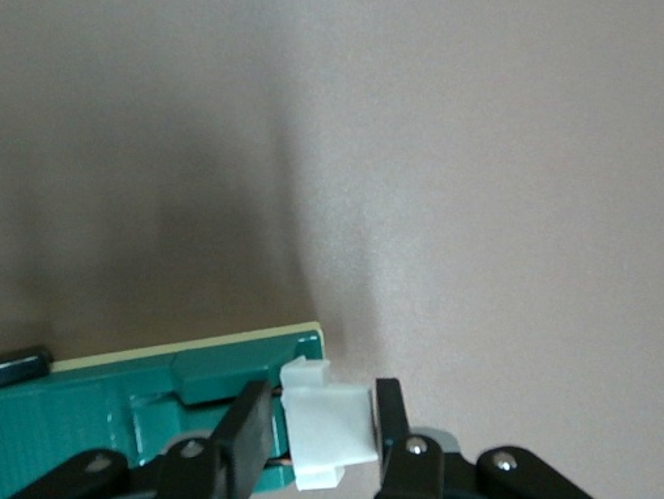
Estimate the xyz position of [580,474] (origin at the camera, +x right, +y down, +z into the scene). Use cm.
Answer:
(11.3, 10.2, 22.7)

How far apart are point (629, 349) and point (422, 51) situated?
0.16 metres

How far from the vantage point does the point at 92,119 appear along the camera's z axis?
195 millimetres

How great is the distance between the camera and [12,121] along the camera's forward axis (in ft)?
0.63

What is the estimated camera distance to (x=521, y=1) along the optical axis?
211 mm

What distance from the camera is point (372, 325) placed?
8.36 inches

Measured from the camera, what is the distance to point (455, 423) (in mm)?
219

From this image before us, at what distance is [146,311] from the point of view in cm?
20.1

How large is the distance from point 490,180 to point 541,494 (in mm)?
142

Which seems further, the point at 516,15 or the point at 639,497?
the point at 639,497

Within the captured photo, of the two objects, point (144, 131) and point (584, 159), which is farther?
point (584, 159)

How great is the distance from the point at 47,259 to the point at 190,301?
5.5 centimetres

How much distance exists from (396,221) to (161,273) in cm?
9.6

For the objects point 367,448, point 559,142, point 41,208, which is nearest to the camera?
point 367,448

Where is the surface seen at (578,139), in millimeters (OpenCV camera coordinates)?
(109, -49, 218)

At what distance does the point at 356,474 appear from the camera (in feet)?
0.71

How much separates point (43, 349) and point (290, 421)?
0.325 ft

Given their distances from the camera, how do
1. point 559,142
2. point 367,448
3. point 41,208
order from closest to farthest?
point 367,448 < point 41,208 < point 559,142

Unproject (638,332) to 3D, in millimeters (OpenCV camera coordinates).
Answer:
(140, 38, 227)

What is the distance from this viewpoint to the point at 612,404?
227mm

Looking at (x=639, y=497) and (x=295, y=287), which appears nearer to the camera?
(x=295, y=287)

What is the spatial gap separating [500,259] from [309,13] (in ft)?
0.43

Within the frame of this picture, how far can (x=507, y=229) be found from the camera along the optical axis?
0.22m
